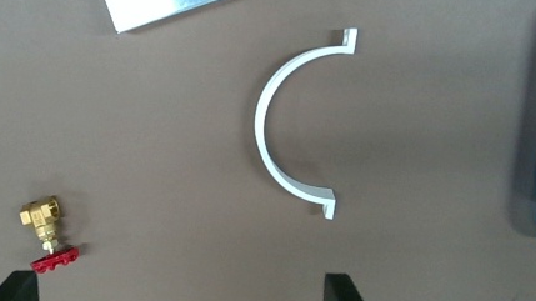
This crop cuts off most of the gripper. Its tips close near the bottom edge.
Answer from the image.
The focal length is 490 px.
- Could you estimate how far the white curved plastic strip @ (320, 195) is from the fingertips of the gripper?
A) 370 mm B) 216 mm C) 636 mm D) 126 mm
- A
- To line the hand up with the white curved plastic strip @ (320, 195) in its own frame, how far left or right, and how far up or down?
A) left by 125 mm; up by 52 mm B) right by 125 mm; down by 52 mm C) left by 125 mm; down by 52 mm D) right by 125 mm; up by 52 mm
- B
